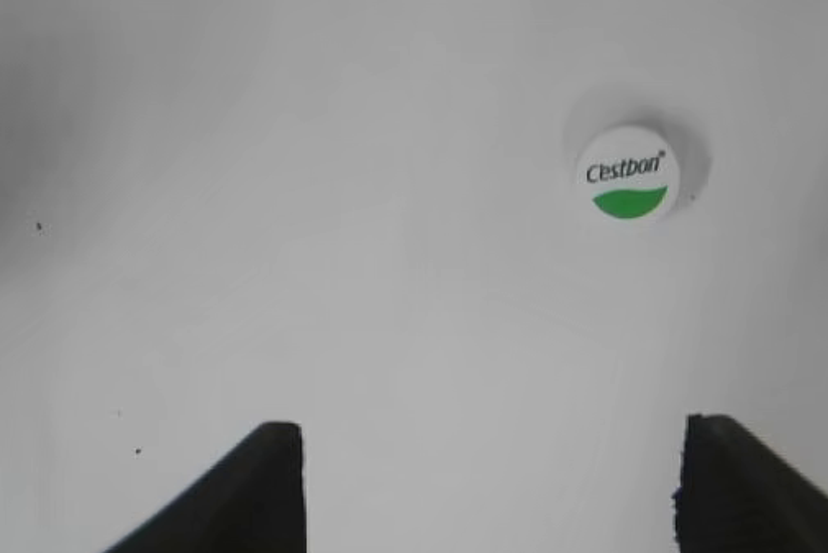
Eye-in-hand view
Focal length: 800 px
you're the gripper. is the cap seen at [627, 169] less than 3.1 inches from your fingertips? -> No.
